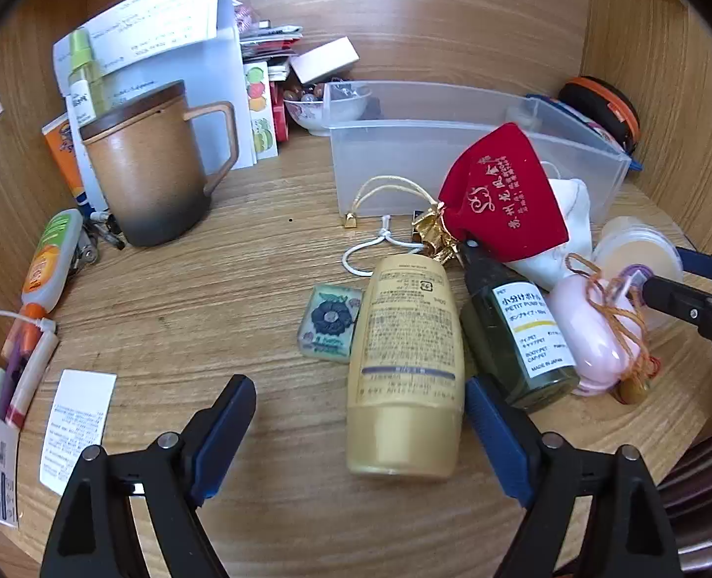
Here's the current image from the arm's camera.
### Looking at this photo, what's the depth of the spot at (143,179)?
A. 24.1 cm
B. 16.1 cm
B

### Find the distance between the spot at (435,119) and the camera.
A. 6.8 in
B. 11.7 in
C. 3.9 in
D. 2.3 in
B

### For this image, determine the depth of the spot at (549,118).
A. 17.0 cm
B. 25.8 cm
B

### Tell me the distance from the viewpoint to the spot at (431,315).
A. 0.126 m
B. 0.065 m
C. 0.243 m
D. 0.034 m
A

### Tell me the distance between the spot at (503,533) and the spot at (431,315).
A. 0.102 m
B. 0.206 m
A

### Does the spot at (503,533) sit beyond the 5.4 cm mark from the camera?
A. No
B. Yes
B

